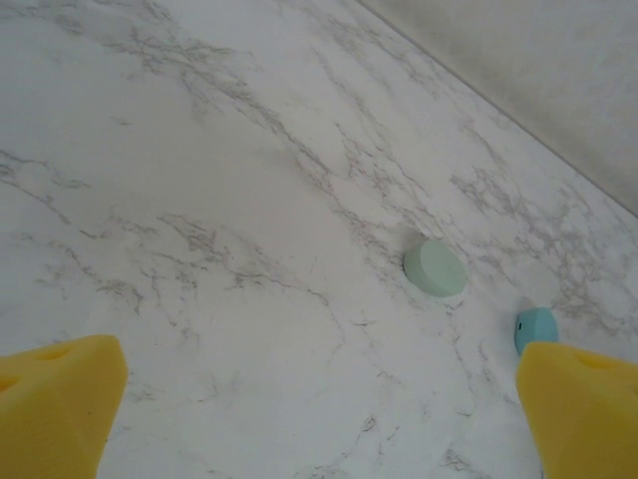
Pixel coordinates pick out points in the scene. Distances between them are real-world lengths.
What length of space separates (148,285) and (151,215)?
0.045 metres

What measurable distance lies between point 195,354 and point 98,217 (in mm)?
99

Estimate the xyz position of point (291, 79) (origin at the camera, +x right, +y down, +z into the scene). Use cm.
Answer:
(-2.3, -14.1, 34.4)

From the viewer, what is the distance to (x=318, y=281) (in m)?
0.294

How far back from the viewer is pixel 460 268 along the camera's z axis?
0.350 metres

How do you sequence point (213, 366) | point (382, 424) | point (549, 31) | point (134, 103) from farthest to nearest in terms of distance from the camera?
1. point (549, 31)
2. point (382, 424)
3. point (134, 103)
4. point (213, 366)

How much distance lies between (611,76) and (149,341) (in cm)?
63.2

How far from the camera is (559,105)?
22.37 inches

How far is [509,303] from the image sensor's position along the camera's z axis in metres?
0.418

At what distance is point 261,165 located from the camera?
0.298 m

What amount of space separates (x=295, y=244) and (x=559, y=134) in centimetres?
55.2

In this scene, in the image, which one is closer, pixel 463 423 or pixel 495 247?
pixel 463 423

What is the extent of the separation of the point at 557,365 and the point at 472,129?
1.520ft

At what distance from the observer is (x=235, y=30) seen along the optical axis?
0.326 meters

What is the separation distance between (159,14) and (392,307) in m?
0.292

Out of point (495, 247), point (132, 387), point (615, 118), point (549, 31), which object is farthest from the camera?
point (615, 118)

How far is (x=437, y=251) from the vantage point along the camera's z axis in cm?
34.1

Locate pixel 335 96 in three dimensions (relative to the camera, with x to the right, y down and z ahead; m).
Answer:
(0.017, -0.135, 0.368)

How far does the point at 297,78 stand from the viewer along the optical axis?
1.144 feet

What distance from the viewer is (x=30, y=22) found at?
23.7cm

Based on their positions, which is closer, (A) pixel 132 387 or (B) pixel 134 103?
(A) pixel 132 387

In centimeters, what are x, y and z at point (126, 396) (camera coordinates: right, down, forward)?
(-10.2, 8.4, 20.5)
